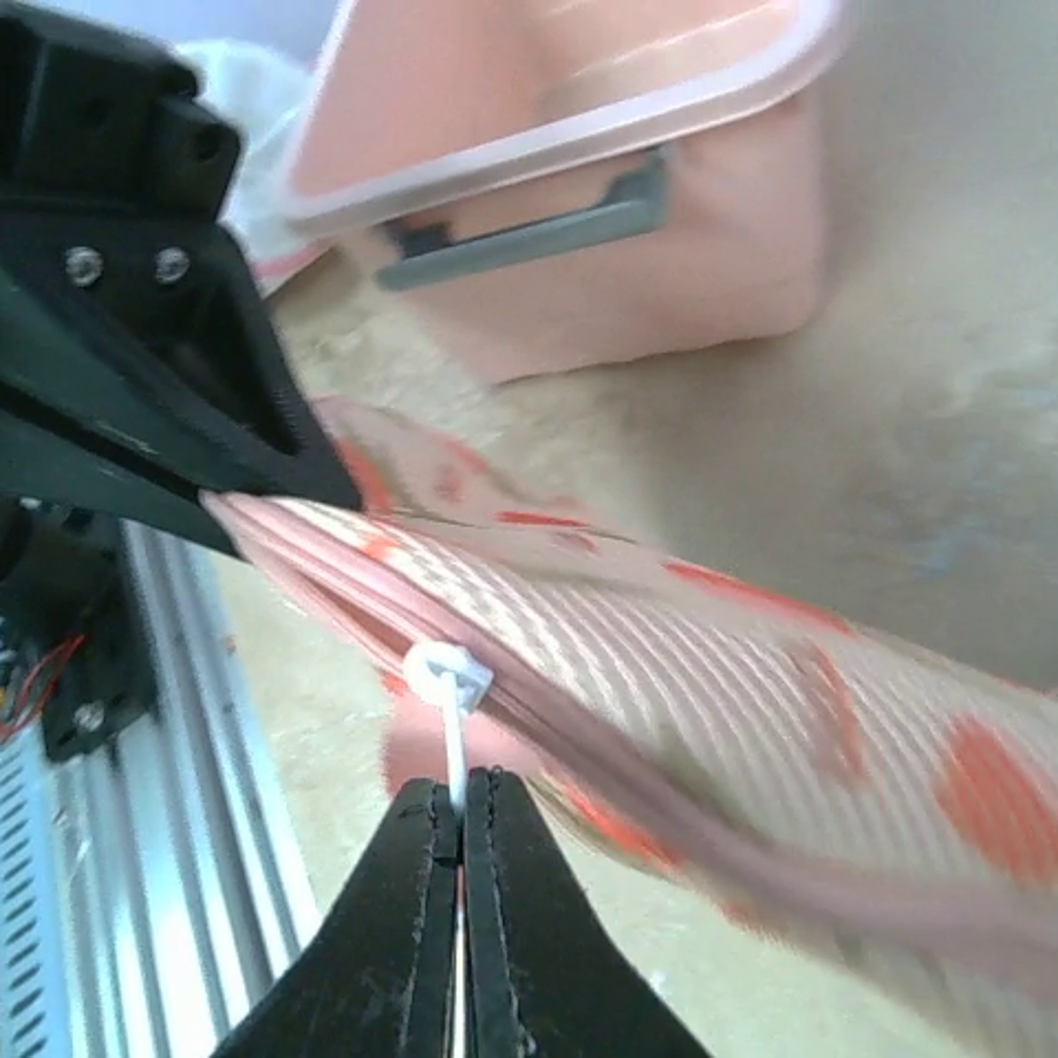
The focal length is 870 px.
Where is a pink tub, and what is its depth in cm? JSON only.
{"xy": [580, 181], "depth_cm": 29.3}
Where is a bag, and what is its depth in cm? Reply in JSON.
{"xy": [693, 704], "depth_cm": 10.4}
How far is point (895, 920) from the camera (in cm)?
10.5
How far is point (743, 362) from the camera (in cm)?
38.0
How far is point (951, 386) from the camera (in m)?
0.331
